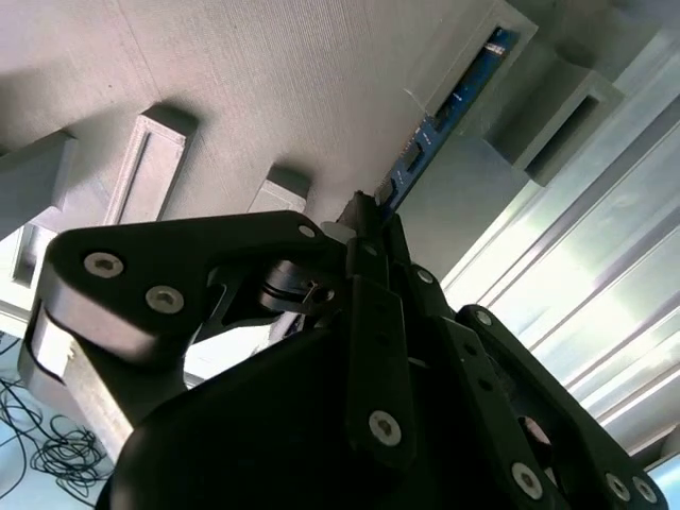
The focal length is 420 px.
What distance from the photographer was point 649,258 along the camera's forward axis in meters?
0.190

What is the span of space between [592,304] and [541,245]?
0.155 ft

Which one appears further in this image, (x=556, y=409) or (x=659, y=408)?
(x=659, y=408)

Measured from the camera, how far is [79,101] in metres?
0.149

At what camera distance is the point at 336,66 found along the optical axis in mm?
142

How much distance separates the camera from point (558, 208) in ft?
0.579

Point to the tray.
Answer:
[265, 86]

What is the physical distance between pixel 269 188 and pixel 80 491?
6.373 feet

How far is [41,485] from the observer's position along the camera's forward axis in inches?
59.56

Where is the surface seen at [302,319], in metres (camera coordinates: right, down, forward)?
(-0.009, 0.017, 0.108)

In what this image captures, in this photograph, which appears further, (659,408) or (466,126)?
(659,408)

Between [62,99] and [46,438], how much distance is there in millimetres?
1747

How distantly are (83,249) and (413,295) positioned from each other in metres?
0.078

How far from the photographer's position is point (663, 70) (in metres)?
0.147

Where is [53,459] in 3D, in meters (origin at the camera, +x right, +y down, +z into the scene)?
(-1.018, 0.742, 1.485)

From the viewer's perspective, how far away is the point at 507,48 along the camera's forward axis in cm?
11.5

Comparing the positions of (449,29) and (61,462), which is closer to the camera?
(449,29)

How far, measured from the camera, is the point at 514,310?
0.675 ft
